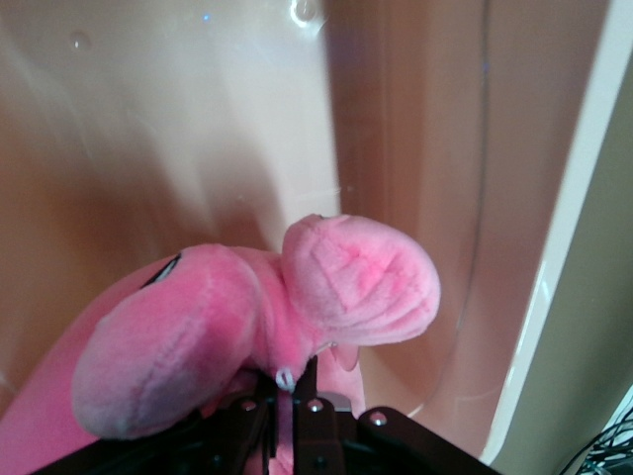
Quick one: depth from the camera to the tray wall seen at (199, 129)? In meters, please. 0.225 m.
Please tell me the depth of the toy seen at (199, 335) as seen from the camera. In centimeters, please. 10.1 cm.
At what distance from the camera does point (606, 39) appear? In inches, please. 4.9 in.
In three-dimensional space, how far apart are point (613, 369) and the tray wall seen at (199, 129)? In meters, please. 0.668 m.
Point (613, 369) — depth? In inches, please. 22.3 in.
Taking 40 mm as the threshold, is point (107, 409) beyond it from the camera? Yes.
